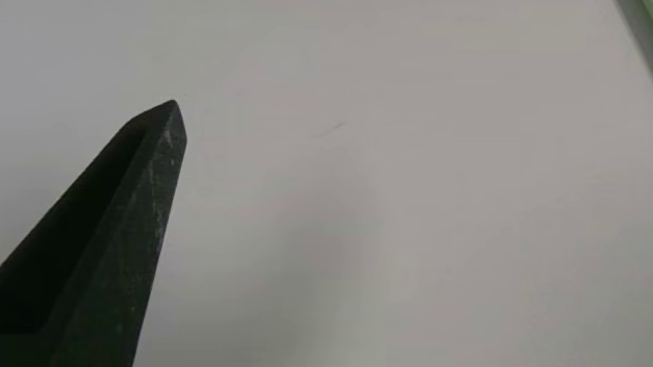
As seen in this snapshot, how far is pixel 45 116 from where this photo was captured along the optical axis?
12.64 inches

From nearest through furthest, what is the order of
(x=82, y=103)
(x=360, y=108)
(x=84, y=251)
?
(x=84, y=251)
(x=360, y=108)
(x=82, y=103)

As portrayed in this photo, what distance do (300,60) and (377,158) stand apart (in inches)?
2.33

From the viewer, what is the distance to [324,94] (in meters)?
0.302

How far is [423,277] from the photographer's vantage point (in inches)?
10.86

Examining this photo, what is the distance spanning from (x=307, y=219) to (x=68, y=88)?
0.132 m

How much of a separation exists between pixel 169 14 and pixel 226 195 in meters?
0.096

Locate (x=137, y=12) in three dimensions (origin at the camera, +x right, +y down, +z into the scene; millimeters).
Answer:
(-90, -82, 327)

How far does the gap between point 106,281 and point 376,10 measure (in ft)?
0.797

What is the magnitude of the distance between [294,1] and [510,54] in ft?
0.342

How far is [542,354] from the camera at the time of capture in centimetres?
26.1

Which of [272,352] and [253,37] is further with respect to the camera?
[253,37]

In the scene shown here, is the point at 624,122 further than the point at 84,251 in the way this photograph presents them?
Yes

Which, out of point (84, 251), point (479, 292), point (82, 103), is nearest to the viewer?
point (84, 251)

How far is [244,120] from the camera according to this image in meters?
0.305

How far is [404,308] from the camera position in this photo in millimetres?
274

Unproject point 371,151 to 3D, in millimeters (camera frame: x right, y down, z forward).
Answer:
(20, -14, 292)

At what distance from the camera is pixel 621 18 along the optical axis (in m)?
0.289

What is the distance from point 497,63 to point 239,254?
140 mm

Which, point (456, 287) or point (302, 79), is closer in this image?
point (456, 287)

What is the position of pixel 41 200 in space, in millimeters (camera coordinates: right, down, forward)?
(-126, 7, 311)

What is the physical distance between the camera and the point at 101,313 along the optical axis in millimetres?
88

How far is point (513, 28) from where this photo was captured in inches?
11.65
